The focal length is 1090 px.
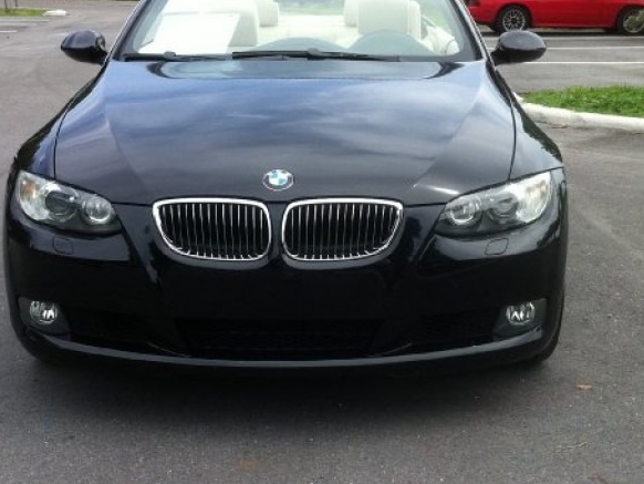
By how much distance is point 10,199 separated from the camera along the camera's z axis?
3.77 meters

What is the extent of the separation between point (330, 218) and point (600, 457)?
113cm

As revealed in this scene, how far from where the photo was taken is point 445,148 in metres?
3.69

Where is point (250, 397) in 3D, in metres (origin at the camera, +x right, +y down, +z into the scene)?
(-0.25, 0.55, 3.87)

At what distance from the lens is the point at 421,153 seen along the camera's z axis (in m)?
3.66

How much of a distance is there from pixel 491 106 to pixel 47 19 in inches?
1059

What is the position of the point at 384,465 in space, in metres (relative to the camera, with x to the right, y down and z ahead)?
(0.19, 0.69, 3.38)

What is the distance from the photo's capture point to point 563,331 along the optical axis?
4.56m

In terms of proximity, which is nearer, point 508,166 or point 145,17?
point 508,166

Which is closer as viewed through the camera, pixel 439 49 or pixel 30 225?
pixel 30 225

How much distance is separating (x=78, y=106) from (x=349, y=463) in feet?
5.97

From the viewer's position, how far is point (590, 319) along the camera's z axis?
15.5 feet

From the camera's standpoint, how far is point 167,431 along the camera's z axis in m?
3.61

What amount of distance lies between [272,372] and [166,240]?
1.77ft

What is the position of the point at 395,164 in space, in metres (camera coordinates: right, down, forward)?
(0.24, -0.25, 3.59)

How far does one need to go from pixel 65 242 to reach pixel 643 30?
2167 cm

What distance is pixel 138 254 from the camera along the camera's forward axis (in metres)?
3.43

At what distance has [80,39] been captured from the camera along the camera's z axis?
5536 mm

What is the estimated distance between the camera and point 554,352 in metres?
4.32

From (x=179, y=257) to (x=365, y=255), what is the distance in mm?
581

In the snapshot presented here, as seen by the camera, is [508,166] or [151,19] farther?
[151,19]
